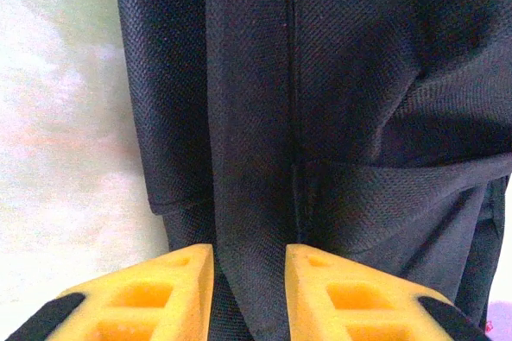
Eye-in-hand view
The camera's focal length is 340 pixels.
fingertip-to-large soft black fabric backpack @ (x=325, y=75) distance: 5 centimeters
